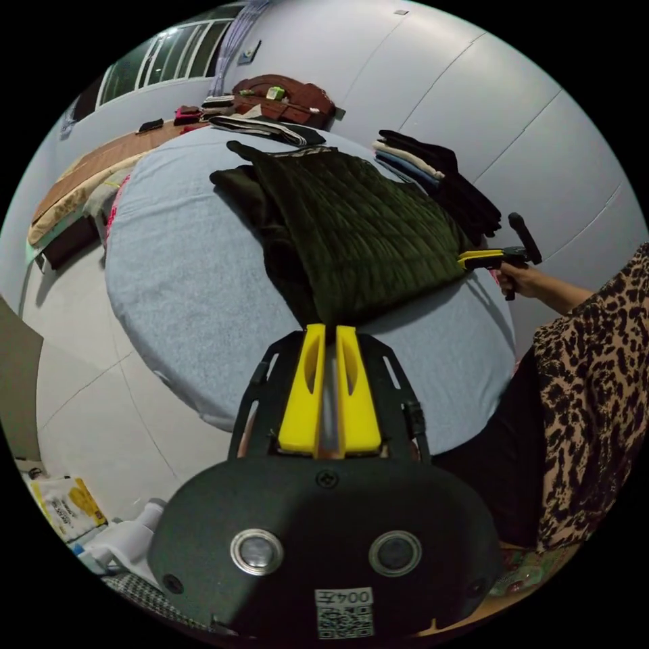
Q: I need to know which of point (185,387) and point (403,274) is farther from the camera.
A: My answer is point (403,274).
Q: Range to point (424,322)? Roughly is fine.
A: Somewhere near 12 in.
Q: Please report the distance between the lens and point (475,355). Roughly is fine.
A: Its depth is about 13 in.
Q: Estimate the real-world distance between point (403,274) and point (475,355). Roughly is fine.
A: roughly 10 in
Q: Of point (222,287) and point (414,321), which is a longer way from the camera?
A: The more distant is point (414,321).
